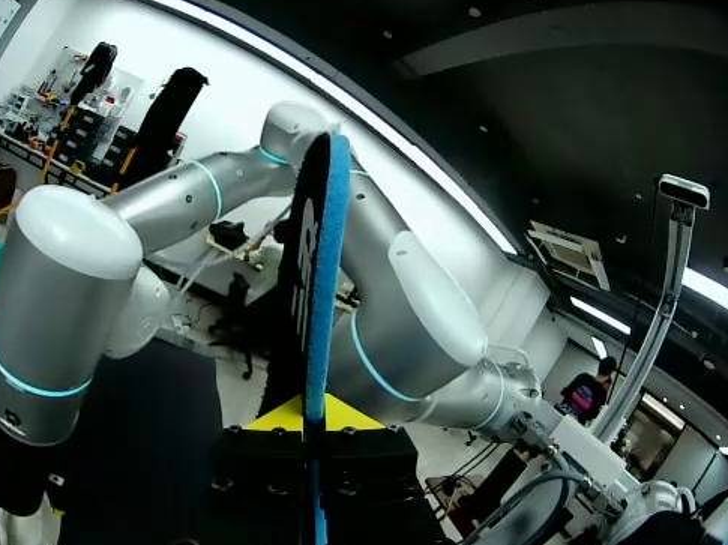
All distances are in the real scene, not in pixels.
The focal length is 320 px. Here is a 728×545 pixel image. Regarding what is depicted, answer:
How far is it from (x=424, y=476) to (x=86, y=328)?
2809 millimetres

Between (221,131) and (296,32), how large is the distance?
120.3 cm

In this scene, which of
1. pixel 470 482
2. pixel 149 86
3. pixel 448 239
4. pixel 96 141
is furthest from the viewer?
pixel 448 239

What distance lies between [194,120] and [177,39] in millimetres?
948

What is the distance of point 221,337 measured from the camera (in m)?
2.499

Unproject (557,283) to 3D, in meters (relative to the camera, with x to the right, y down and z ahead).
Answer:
(3.125, 0.156, 4.399)

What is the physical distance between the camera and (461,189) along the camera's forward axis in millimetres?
3494

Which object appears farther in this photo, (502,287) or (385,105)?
(502,287)

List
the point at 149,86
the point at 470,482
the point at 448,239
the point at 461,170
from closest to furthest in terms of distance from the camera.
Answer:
the point at 470,482 → the point at 149,86 → the point at 461,170 → the point at 448,239

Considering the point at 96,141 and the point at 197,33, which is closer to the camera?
the point at 96,141

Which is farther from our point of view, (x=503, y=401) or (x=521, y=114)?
(x=521, y=114)

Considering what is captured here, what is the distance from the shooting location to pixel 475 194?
3.586 m

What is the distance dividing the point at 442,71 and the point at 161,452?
337.1 centimetres

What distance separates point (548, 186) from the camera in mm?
3349

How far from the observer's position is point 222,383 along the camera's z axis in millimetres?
1997

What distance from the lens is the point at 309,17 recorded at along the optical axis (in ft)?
7.342

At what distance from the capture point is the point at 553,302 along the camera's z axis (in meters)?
5.518

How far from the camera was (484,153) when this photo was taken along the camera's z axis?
3.396 metres

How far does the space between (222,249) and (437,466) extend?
275.7 cm

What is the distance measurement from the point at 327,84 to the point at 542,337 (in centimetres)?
582.8

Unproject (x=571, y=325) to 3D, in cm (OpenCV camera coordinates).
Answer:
(438.2, 105.4, 554.5)

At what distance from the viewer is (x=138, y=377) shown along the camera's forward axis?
1.963ft

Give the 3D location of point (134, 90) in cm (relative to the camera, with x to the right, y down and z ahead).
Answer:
(-206.2, -174.4, 201.5)
